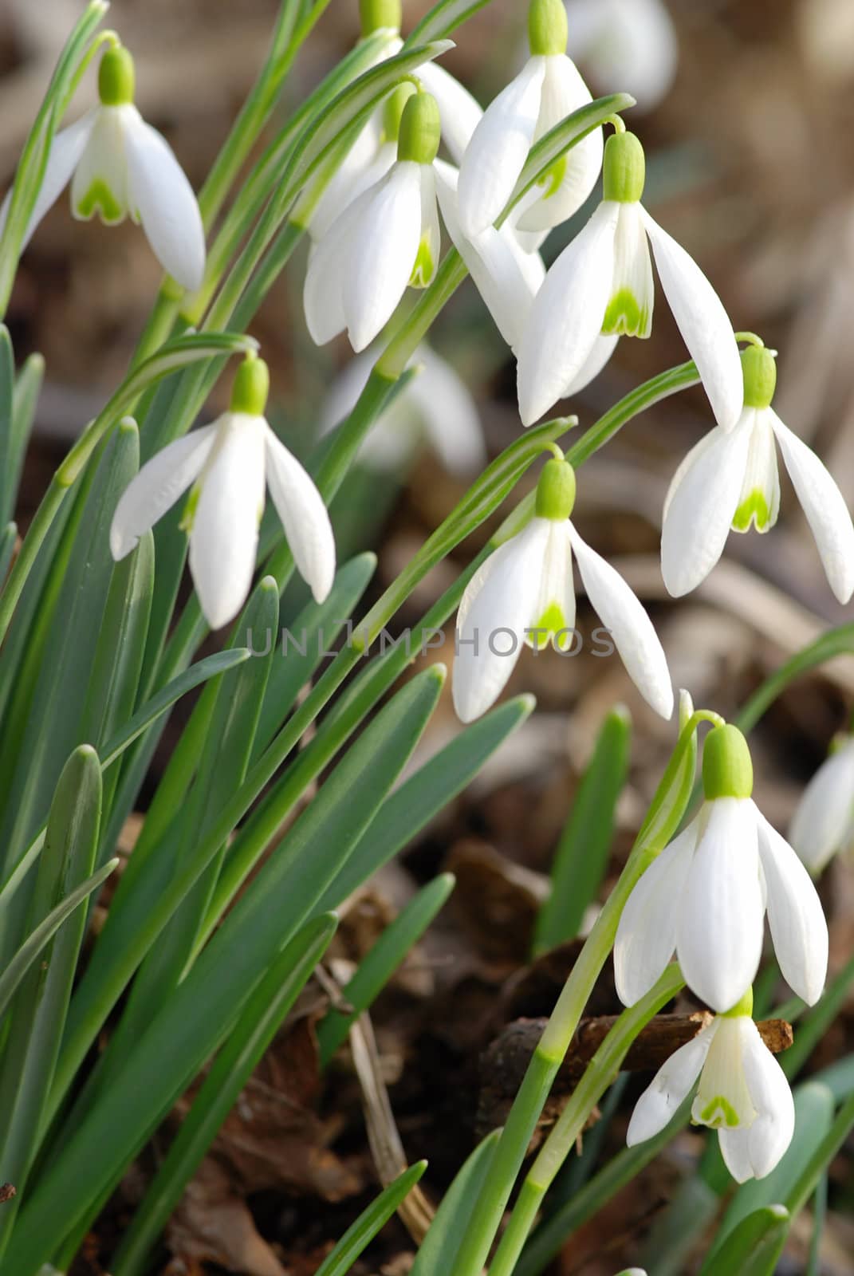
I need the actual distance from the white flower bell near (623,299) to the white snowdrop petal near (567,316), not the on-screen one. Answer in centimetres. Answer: 1.6 centimetres
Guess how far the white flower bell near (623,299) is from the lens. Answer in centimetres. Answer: 21.9 centimetres
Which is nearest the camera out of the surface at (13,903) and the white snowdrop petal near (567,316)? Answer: The white snowdrop petal near (567,316)
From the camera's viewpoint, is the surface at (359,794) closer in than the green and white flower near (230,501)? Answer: No
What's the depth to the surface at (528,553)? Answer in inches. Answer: 8.3 inches
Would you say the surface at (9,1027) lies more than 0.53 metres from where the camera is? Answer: No
